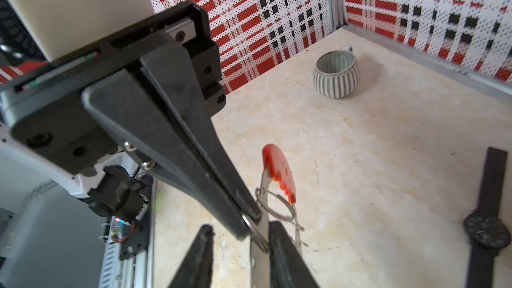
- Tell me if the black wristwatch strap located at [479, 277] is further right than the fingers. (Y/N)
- Y
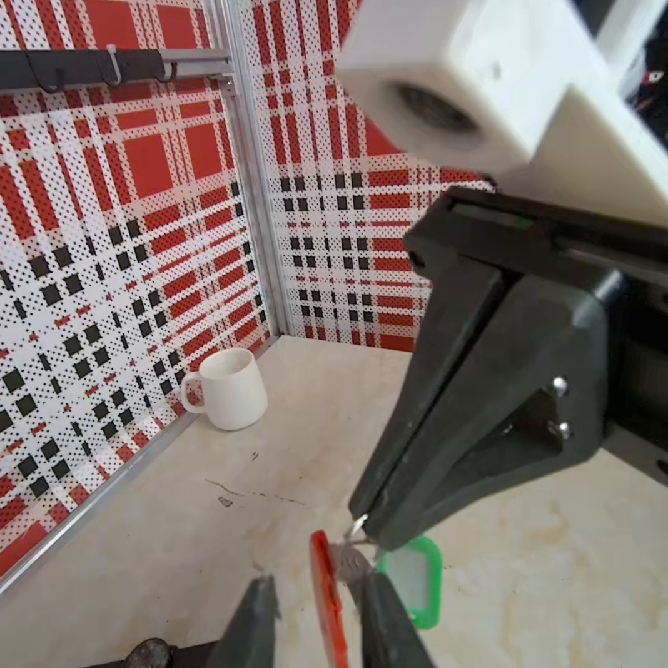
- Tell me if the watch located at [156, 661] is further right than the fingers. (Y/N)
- N
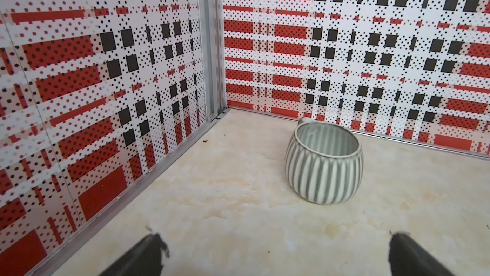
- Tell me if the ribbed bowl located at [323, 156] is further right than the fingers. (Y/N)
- Y
